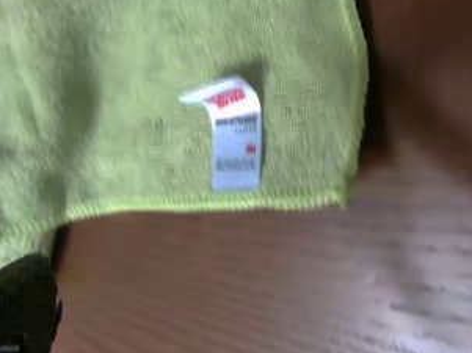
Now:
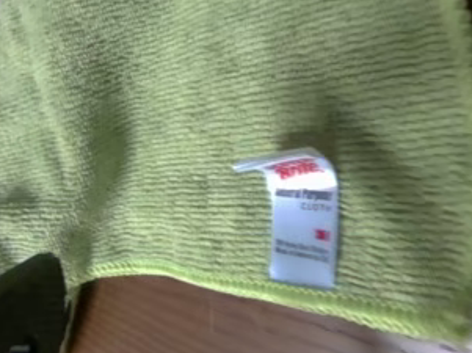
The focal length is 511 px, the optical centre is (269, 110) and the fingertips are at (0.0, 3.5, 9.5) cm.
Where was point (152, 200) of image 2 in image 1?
[117, 146]
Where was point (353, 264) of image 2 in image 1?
[272, 167]
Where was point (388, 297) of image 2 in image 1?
[295, 184]
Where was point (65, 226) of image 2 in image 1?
[41, 172]
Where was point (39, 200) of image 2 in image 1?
[18, 151]
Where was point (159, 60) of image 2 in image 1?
[121, 28]
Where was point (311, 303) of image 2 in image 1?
[243, 202]
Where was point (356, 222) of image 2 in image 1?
[275, 136]
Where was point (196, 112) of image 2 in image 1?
[153, 67]
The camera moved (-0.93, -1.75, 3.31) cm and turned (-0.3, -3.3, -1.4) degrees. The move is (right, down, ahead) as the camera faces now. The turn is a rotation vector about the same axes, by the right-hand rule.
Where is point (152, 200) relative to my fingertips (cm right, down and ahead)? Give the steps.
Match in image 1: (117, 146)
Lens distortion: small
Corrected for the turn = (117, 146) rotated by (0.3, 3.3, 1.4) degrees = (148, 139)
Shift in y = 139 − 200 = -61 px
Pixels from centre = 139 − 110 = 29 px
Depth = (focal length × move down − pixels from centre × move ahead) / shift = (511 × (-1.75) − 29 × 3.31) / (-61) = (-894.25 − 95.99) / (-61) = -990.24 / (-61) = 16.2 cm
Right of the camera = (x − centre x) × depth / focal length = (152 − 269) × 16.2 / 511 = -3.7 cm
Down from the camera = (y − centre y) × depth / focal length = (200 − 110) × 16.2 / 511 = 2.9 cm
From the fingertips = (right, down, depth) − fingertips = (-3.7, 2.9, 16.2) − (0.0, 3.5, 9.5) = (-3.7, -0.6, 6.7) cm
Between the fingers? no
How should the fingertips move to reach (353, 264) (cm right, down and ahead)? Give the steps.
Match in image 1: (272, 167)
Lens distortion: small
Corrected for the turn = (272, 167) rotated by (0.3, 3.3, 1.4) degrees = (300, 165)
Shift in y = 165 − 264 = -99 px
Pixels from centre = 165 − 110 = 55 px
Depth = (focal length × move down − pixels from centre × move ahead) / shift = (511 × (-1.75) − 55 × 3.31) / (-99) = (-894.25 − 182.05) / (-99) = -1076.3 / (-99) = 10.9 cm
Right of the camera = (x − centre x) × depth / focal length = (353 − 269) × 10.9 / 511 = 1.8 cm
Down from the camera = (y − centre y) × depth / focal length = (264 − 110) × 10.9 / 511 = 3.3 cm
From the fingertips = (right, down, depth) − fingertips = (1.8, 3.3, 10.9) − (0.0, 3.5, 9.5) = (1.8, -0.2, 1.4) cm
Between the fingers? maybe
